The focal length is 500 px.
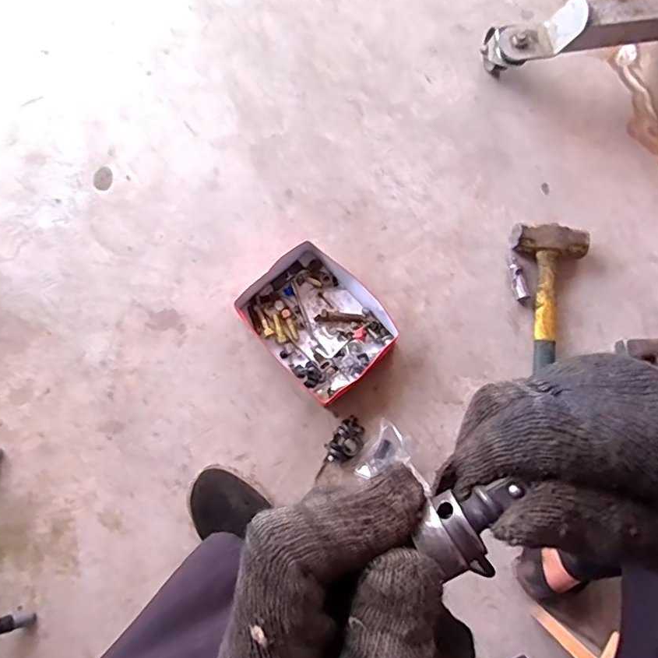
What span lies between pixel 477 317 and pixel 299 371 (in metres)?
0.29

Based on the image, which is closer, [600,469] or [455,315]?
[600,469]

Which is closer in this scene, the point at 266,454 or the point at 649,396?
the point at 649,396

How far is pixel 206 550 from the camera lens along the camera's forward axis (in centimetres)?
54.1

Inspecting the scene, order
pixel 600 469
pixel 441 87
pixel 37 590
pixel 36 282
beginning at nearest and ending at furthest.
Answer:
pixel 600 469 < pixel 37 590 < pixel 36 282 < pixel 441 87

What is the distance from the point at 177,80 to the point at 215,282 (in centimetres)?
38.2

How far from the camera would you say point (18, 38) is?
0.90 metres

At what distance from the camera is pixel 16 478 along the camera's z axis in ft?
2.36

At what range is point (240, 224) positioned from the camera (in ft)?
2.61

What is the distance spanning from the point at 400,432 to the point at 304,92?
59.4cm

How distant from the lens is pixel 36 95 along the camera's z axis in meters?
0.86

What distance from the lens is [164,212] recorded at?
0.81 meters

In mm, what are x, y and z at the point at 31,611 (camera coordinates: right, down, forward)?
(-411, 389, 679)

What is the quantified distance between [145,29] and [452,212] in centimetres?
64.5

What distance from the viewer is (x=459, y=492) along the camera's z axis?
0.19 metres

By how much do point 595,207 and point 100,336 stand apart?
821mm

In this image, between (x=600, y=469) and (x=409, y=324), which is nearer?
(x=600, y=469)

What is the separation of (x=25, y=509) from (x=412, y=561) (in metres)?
0.74

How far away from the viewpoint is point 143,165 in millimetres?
826

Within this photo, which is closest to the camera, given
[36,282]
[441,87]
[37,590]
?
[37,590]

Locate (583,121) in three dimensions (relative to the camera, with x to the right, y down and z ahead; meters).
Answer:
(0.432, -0.354, 0.850)

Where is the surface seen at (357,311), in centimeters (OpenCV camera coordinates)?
(4.4, -2.7, 76.3)

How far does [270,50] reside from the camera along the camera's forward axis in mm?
881
